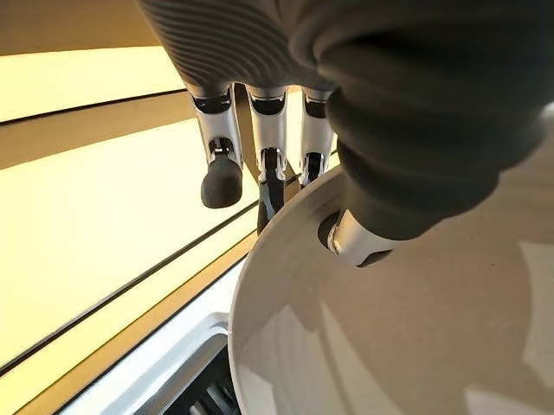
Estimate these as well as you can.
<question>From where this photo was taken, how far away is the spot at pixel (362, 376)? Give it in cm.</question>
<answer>It's about 18.2 centimetres away.</answer>
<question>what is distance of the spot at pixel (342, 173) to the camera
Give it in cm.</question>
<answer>Estimated at 12.1 centimetres.</answer>
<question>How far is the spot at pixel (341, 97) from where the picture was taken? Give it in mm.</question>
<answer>64 millimetres.</answer>
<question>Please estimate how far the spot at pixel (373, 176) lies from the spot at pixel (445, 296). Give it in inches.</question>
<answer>They're about 4.9 inches apart.</answer>
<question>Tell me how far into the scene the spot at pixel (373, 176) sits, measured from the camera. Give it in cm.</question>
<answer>About 7.3 centimetres.</answer>
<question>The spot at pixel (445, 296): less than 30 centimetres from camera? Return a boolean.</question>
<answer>True</answer>
